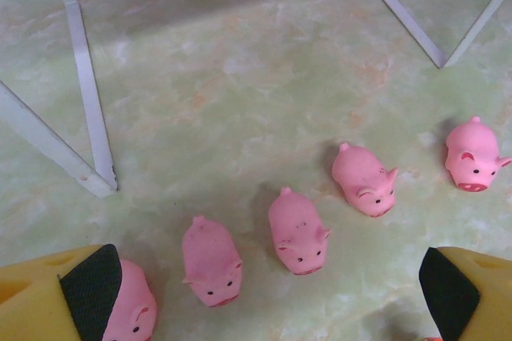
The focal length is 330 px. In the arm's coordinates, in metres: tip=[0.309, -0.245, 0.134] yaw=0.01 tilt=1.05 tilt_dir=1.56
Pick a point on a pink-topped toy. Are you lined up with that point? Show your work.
Pink-topped toy: pixel (473, 163)
Spot straight below the gripper: (264, 289)
Offset right in the image: about 0.133 m
Offset up in the image: about 0.075 m
Image right, in the arm's axes = (cos(yaw), sin(yaw)) = (cos(0.01), sin(0.01)) = (1.000, 0.010)
Image up, in the arm's axes = (-sin(yaw), cos(yaw)) = (-0.010, 1.000)
Move = offset right * image right + offset up * image up = 0.133 * (1.000, 0.010) + 0.075 * (-0.010, 1.000) = (0.132, 0.076) m
Target = tip + move = (0.309, -0.245) + (0.132, 0.076) = (0.441, -0.169) m
Length of the move = sqrt(0.132^2 + 0.076^2) = 0.152 m
Lined up (within 0.02 m)? 0.152 >= 0.02, so no
